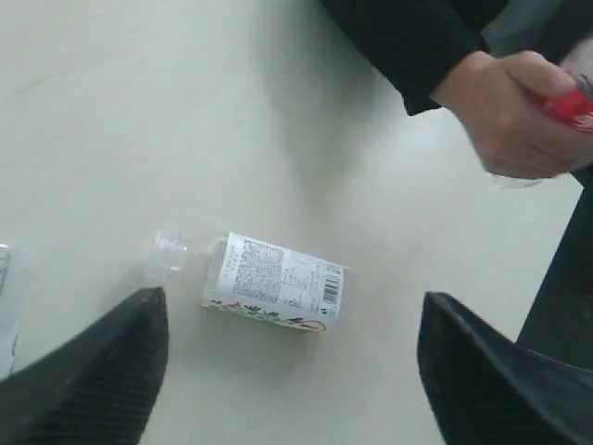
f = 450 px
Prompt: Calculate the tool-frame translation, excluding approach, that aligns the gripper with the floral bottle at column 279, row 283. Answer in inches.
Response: The alignment correction needed for the floral bottle at column 279, row 283 in the tool frame is 0.6 in to the left and 4.9 in down.

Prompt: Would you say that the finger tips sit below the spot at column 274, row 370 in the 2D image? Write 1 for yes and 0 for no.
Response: 0.

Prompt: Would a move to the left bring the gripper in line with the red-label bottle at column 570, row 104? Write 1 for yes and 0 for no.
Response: 0

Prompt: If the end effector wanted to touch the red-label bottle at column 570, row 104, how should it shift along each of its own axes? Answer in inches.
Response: The gripper should go 6.7 in to the right, 1.1 in up and 7.5 in forward.

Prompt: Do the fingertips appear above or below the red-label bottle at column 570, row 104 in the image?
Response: The fingertips appear below the red-label bottle at column 570, row 104 in the image.

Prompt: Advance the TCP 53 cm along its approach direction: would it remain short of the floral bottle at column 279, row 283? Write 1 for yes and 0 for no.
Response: 0

